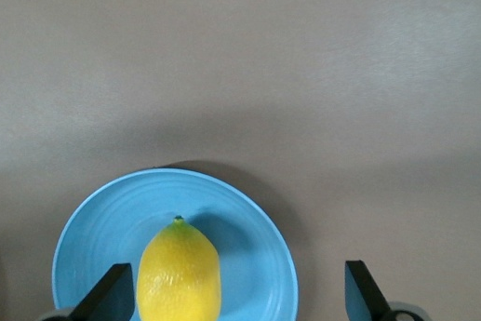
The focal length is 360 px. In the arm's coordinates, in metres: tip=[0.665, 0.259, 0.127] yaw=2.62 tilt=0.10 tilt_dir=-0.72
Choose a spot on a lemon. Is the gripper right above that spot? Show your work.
Lemon: at (178, 292)
Spot straight below the gripper: (264, 193)
Error right in the picture ~ -0.053 m
Error up in the picture ~ -0.054 m
Picture right, in the arm's axes = (cos(yaw), sin(yaw)) = (cos(2.62), sin(2.62)) = (-0.867, 0.498)
Picture up, in the arm's axes = (-sin(yaw), cos(yaw)) = (-0.498, -0.867)
Move = error right * picture right + error up * picture up = -0.053 * (-0.867, 0.498) + (-0.054) * (-0.498, -0.867) = (0.073, 0.020) m
Target = tip + move = (0.665, 0.259) + (0.073, 0.020) = (0.738, 0.279) m
Distance to move = sqrt(0.073**2 + 0.020**2) = 0.076 m
Lined up (within 0.02 m)? 0.076 >= 0.02, so no
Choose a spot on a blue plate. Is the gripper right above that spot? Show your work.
Blue plate: at (109, 231)
Spot straight below the gripper: (264, 193)
Error right in the picture ~ -0.127 m
Error up in the picture ~ -0.030 m
Picture right, in the arm's axes = (cos(yaw), sin(yaw)) = (cos(2.62), sin(2.62)) = (-0.867, 0.498)
Picture up, in the arm's axes = (-sin(yaw), cos(yaw)) = (-0.498, -0.867)
Move = error right * picture right + error up * picture up = -0.127 * (-0.867, 0.498) + (-0.030) * (-0.498, -0.867) = (0.125, -0.037) m
Target = tip + move = (0.665, 0.259) + (0.125, -0.037) = (0.790, 0.222) m
Distance to move = sqrt(0.125**2 + (-0.037)**2) = 0.130 m
Lined up (within 0.02 m)? 0.130 >= 0.02, so no
